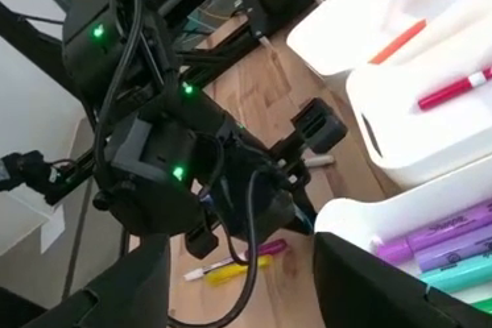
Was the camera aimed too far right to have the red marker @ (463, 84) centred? no
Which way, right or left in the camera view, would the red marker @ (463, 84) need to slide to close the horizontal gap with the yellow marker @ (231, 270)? left
